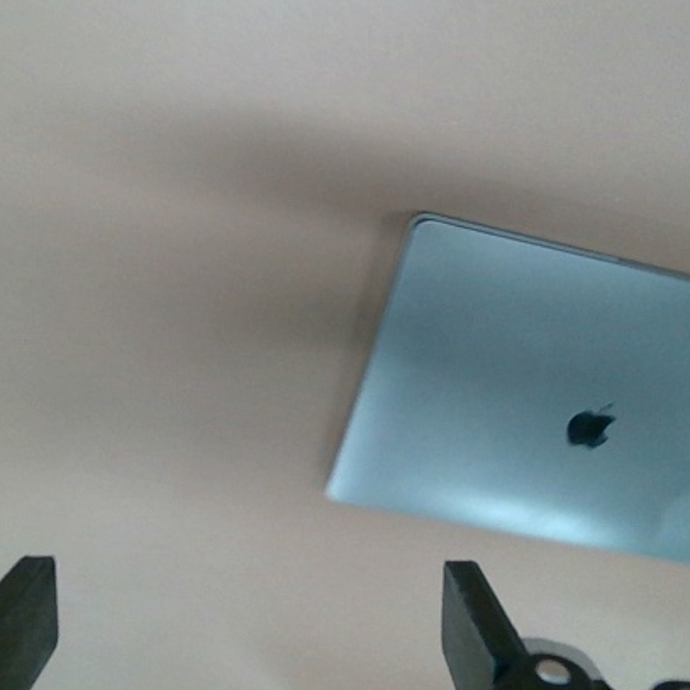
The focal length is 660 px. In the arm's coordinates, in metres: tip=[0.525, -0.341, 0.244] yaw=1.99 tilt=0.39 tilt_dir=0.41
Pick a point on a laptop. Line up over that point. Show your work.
Laptop: pixel (577, 402)
Going straight down, the gripper lands at: (274, 236)
Gap right in the picture: about 0.193 m
Gap up in the picture: about -0.115 m
Picture right, in the arm's axes = (cos(yaw), sin(yaw)) = (cos(1.99), sin(1.99)) = (-0.407, 0.913)
Picture up, in the arm's axes = (-sin(yaw), cos(yaw)) = (-0.913, -0.407)
Move = gap right * picture right + gap up * picture up = 0.193 * (-0.407, 0.913) + (-0.115) * (-0.913, -0.407) = (0.026, 0.223) m
New position = tip + move = (0.525, -0.341) + (0.026, 0.223) = (0.551, -0.118) m
Length of the move = sqrt(0.026^2 + 0.223^2) = 0.225 m
Lined up before the move (within 0.02 m)? 0.225 >= 0.02, so no
